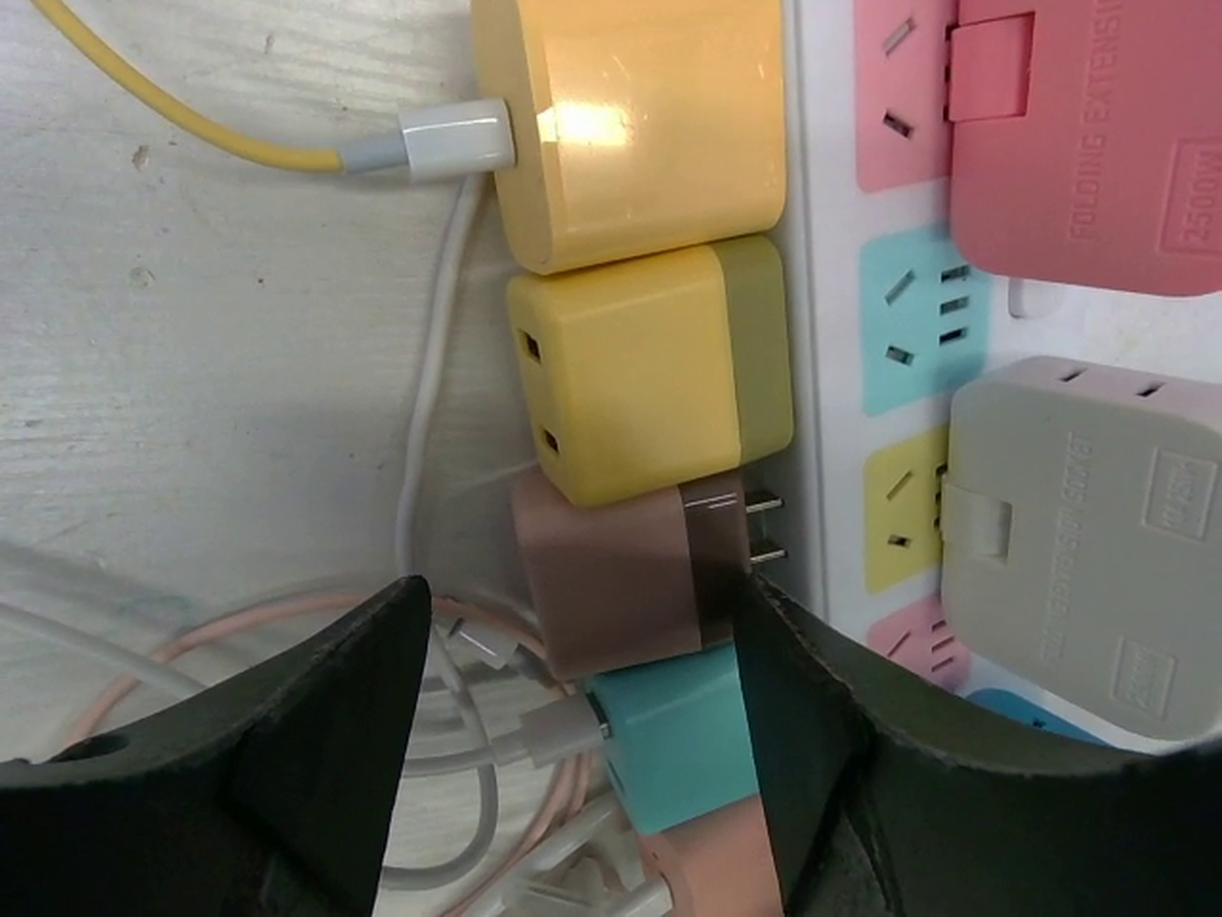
- check: width of the yellow usb adapter seen at (652,358) < 3 cm? (Y/N)
- N
- Pick the farther one: the yellow usb adapter seen at (652,358) or the teal plug. Tell me briefly.
- The teal plug is deeper.
- What depth does the camera see the socket seen at (923,295) at, in centimeters? Tell me briefly.
- That's 14.1 cm.
